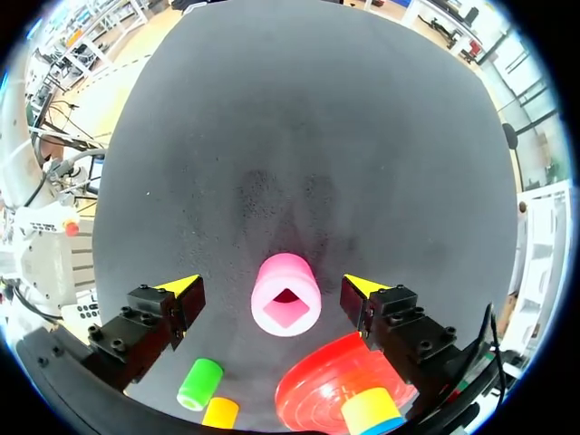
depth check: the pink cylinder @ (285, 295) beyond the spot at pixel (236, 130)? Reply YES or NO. NO
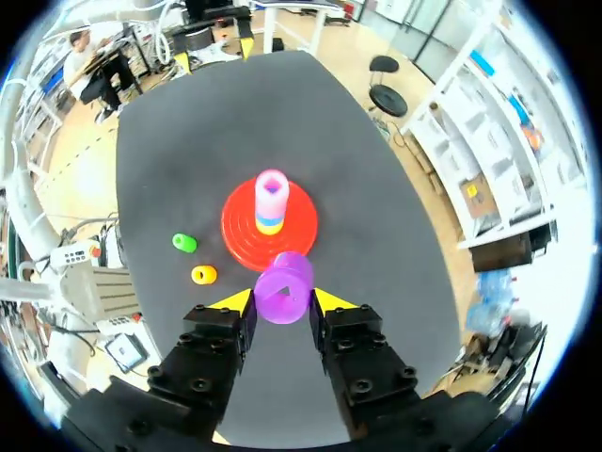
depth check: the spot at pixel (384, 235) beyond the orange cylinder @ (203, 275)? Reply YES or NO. YES
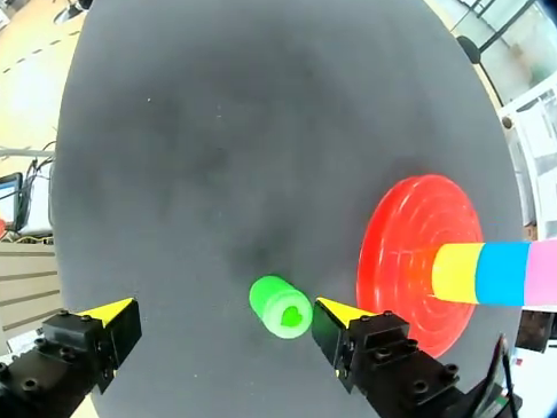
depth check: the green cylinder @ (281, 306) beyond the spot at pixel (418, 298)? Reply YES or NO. NO
